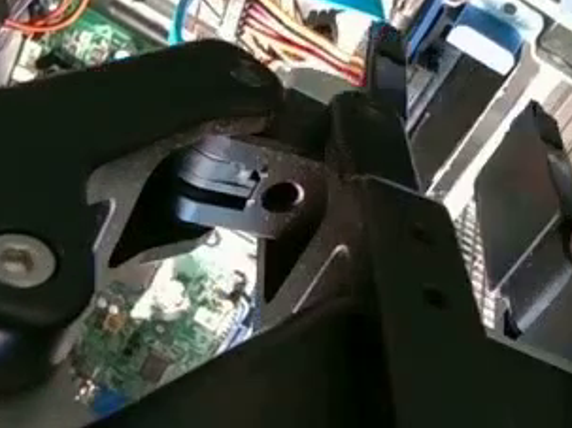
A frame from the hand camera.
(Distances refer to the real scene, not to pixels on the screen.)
Query: Pixel (59,0) from pixel (552,398), distance? A rough figure will do. Say it as you would aloud.
Result: Three hundred twenty millimetres.
Query: Estimate the camera's range to pixel (552,398). A rough figure will do. Say it as you would aloud.
Result: Eighty-four millimetres.
Query: Find the distance between pixel (257,374) and pixel (42,195). A rough figure will do. Say it as you would aloud.
Result: Twenty-eight millimetres.
Query: How far does pixel (561,98) lie from the point of view of this shot? A rough figure will do. Say it as you would aloud.
Result: Three hundred twenty-five millimetres.
Query: I need to know which is nearer the camera, pixel (342,163) or pixel (257,374).
Result: Pixel (257,374).
